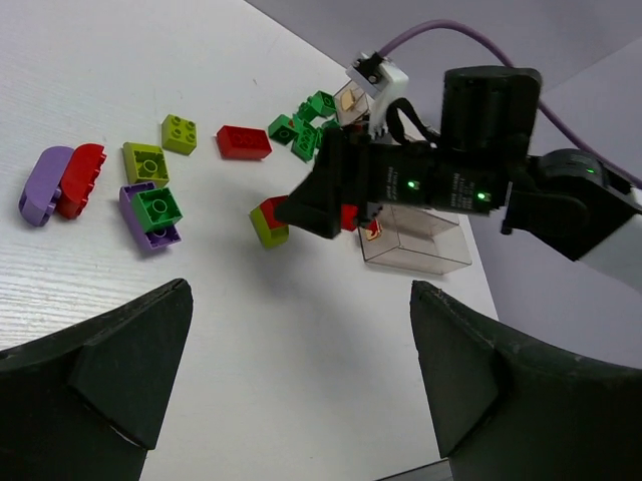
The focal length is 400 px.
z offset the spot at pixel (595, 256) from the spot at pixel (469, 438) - 8 in
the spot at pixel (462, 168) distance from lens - 13 in
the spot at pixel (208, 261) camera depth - 16 in
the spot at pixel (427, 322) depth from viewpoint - 5 in
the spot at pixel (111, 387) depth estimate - 4 in
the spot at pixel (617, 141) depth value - 31 in
